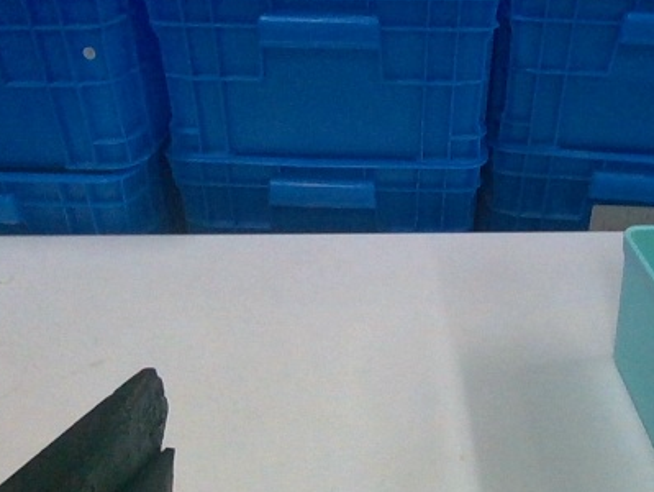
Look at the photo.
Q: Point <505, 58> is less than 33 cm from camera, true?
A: no
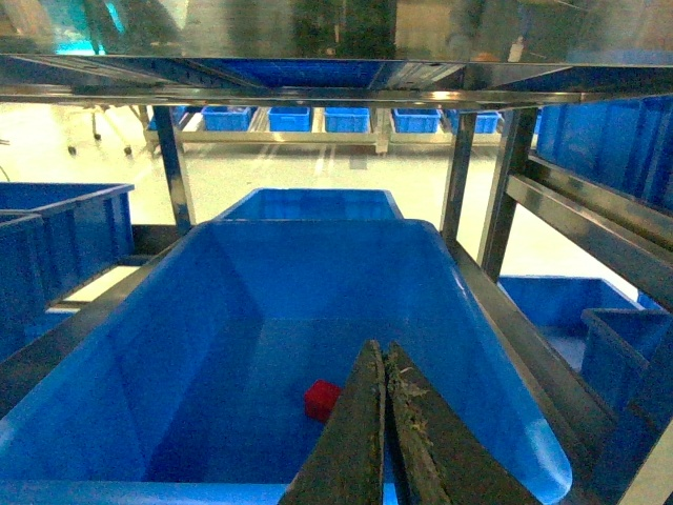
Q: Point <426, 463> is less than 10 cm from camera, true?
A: yes
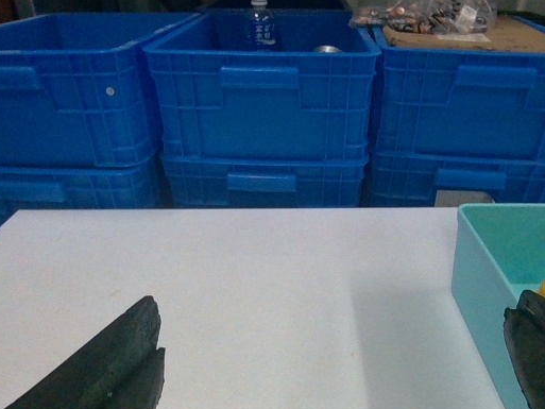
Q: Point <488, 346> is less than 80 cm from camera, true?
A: yes
